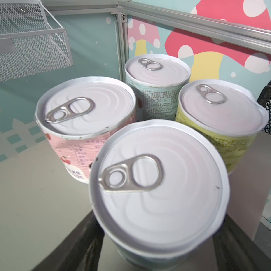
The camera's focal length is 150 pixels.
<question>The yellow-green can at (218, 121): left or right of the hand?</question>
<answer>right</answer>
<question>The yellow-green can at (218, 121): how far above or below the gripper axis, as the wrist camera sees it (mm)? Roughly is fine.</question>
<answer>up: 39</answer>
